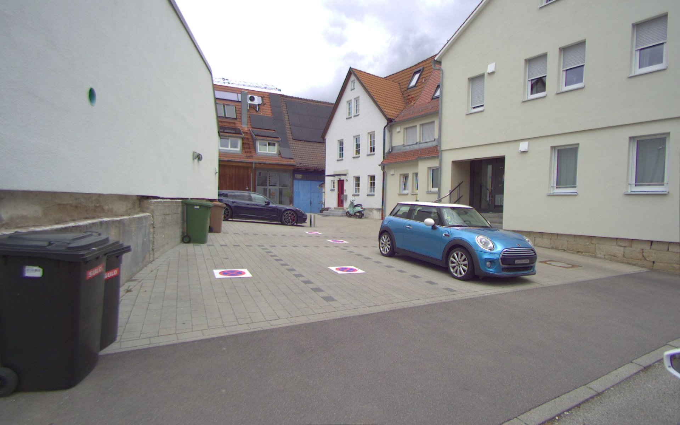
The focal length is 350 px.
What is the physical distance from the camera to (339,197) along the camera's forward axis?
84.9 ft

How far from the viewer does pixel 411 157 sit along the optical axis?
18.9 meters

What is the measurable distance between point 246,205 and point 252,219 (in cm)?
82

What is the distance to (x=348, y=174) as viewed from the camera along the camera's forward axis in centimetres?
2467

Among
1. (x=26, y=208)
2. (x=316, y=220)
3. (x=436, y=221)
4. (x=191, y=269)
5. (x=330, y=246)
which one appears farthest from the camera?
(x=316, y=220)

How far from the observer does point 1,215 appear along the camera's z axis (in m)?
3.00

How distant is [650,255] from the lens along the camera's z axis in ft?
30.1

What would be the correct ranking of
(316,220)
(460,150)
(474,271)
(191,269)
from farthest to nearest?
(316,220)
(460,150)
(474,271)
(191,269)

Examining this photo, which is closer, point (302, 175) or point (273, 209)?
point (273, 209)

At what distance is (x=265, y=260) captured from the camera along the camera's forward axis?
23.5ft

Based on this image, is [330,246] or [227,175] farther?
[227,175]

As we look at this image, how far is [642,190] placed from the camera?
9.09 meters

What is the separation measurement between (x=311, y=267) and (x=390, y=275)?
1523mm

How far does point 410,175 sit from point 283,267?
46.4ft

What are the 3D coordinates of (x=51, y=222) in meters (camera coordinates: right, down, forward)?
(-3.02, 0.07, 3.62)

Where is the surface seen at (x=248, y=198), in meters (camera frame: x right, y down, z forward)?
(-4.28, -0.73, 15.87)

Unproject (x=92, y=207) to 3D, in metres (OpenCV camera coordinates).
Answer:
(-3.43, -0.10, 4.77)

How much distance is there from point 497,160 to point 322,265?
992 cm

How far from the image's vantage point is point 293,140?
34647 millimetres

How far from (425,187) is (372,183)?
661 centimetres

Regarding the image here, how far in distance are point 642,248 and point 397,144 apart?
525 inches

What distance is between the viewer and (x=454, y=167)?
14483 millimetres
